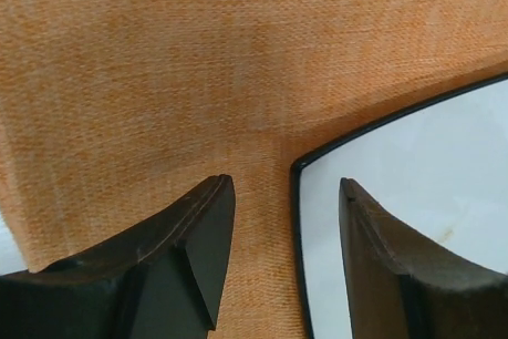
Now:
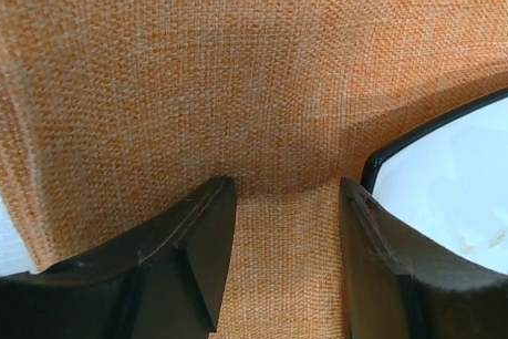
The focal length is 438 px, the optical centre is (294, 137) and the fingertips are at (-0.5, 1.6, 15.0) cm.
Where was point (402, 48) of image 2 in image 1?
[330, 68]
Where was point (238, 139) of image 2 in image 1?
[193, 150]
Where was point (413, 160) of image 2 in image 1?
[355, 156]
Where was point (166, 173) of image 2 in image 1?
[130, 182]
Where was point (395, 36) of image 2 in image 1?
[323, 58]
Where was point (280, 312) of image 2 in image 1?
[240, 299]
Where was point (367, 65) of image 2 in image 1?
[301, 83]
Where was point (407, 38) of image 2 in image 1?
[334, 59]
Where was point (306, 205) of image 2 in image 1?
[255, 203]
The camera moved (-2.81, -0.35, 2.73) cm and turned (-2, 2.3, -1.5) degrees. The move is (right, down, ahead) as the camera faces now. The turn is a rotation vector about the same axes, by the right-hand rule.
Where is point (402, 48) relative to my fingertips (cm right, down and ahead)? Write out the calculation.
Same point in image 1: (330, 68)
Lens distortion: small
Corrected for the turn = (330, 68) rotated by (2, -2.3, 1.5) degrees = (315, 53)
Shift in x = 315 − 402 = -87 px
Pixels from centre = 315 − 294 = 21 px
Depth = (focal length × move right − pixels from centre × move ahead) ÷ shift = (438 × (-2.81) − 21 × 2.73) ÷ (-87) = (-1230.78 − 57.33) ÷ (-87) = -1288.11 ÷ (-87) = 14.8 cm
Right of the camera = (x − centre x) × depth ÷ focal length = (402 − 294) × 14.8 ÷ 438 = 3.6 cm
Down from the camera = (y − centre y) × depth ÷ focal length = (48 − 137) × 14.8 ÷ 438 = -3.0 cm
Offset = (right, down, depth) − fingertips = (3.6, -3.0, 14.8) − (-0.5, 1.6, 15.0) = (4.1, -4.6, -0.2) cm
Between the fingers? no
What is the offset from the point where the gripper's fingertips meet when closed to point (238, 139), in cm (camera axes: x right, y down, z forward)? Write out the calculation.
Same point in image 1: (193, 150)
Lens distortion: small
Corrected for the turn = (193, 150) rotated by (2, -2.3, 1.5) degrees = (174, 132)
Shift in x = 174 − 238 = -64 px
Pixels from centre = 174 − 294 = -120 px
Depth = (focal length × move right − pixels from centre × move ahead) ÷ shift = (438 × (-2.81) − (-120) × 2.73) ÷ (-64) = (-1230.78 − (-327.6)) ÷ (-64) = -903.18 ÷ (-64) = 14.1 cm
Right of the camera = (x − centre x) × depth ÷ focal length = (238 − 294) × 14.1 ÷ 438 = -1.8 cm
Down from the camera = (y − centre y) × depth ÷ focal length = (139 − 137) × 14.1 ÷ 438 = 0.1 cm
Offset = (right, down, depth) − fingertips = (-1.8, 0.1, 14.1) − (-0.5, 1.6, 15.0) = (-1.3, -1.5, -0.9) cm
Between the fingers? maybe
